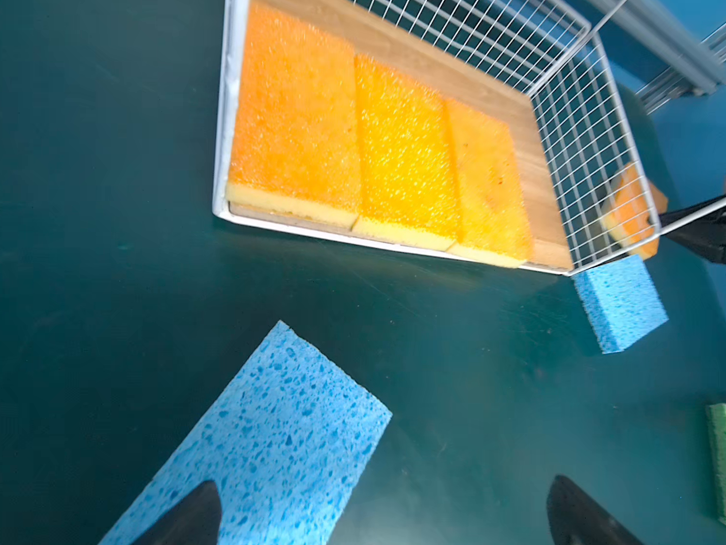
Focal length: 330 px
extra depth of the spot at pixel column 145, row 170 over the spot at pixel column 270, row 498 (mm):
45
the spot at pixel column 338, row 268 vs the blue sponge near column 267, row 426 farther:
spot at pixel column 338, row 268
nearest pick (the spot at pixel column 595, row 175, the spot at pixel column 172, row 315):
spot at pixel column 172, row 315
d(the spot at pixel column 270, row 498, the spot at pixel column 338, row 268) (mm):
118
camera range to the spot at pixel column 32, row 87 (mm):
173
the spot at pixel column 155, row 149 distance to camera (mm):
185
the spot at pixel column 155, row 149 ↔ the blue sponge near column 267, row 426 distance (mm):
145
